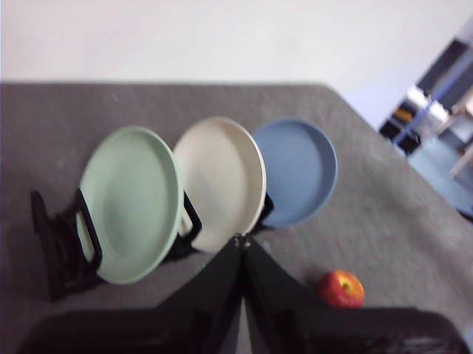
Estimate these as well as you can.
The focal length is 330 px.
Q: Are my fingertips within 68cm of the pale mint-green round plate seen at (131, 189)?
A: yes
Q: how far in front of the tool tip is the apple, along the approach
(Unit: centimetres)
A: Approx. 30.0cm.
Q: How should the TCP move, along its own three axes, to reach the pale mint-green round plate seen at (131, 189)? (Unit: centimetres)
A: It's 14.8cm left, 10.2cm down and 30.3cm forward in the gripper's frame.
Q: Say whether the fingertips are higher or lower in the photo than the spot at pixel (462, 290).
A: The fingertips are higher in the photo.
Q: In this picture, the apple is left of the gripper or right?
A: Going by the photo, right.
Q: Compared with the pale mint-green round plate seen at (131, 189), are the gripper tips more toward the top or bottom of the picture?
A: The gripper tips are closer to the bottom edge than the pale mint-green round plate seen at (131, 189).
